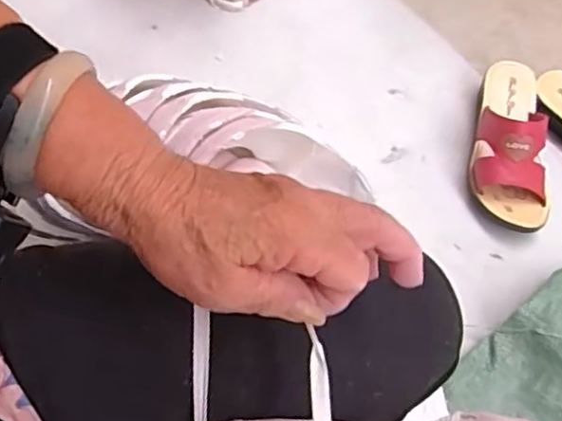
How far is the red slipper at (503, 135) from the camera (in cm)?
78.2
